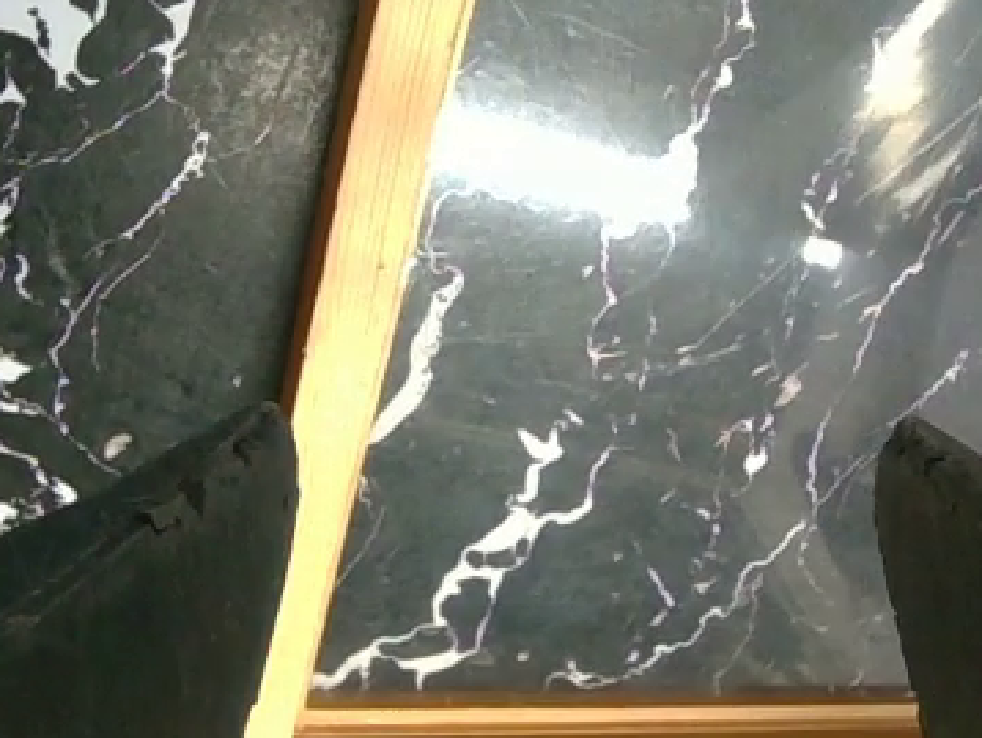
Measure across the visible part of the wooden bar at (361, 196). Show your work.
Actual size ≈ 1.8 cm
Edge pixels: (324, 189), (418, 208)
Apparent size = sqrt((418 - 324)^2 + (208 - 189)^2) = 96 px
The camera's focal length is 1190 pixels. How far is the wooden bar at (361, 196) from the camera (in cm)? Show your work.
Distance = focal length * actual size / apparent size = 1190 * 1.8 / 96 = 22.3 cm
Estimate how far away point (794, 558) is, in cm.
32.3
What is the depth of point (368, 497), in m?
0.276
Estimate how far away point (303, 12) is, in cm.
21.5
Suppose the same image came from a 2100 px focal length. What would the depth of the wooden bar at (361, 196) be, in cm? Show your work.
Distance = focal length * actual size / apparent size = 2100 * 1.8 / 96 = 39.4 cm
